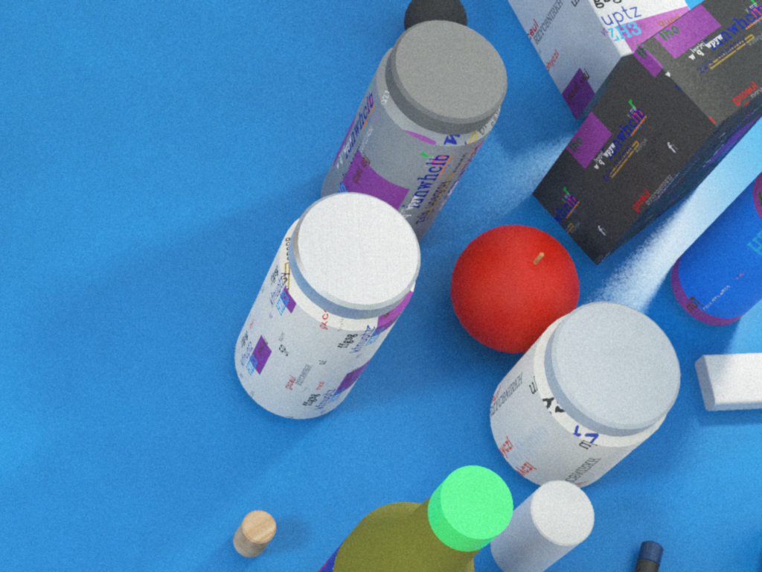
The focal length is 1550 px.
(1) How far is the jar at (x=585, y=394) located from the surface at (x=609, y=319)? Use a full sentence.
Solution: In the real scene, the jar at (x=585, y=394) and the surface at (x=609, y=319) are separated by 47 mm, point to point.
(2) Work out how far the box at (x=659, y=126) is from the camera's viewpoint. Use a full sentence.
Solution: The estimated depth of the box at (x=659, y=126) from the camera is 842 mm.
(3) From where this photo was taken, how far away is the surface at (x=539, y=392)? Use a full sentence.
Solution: The camera is separated from the surface at (x=539, y=392) by 813 mm.
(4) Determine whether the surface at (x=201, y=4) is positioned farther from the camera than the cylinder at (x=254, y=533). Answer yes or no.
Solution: Yes
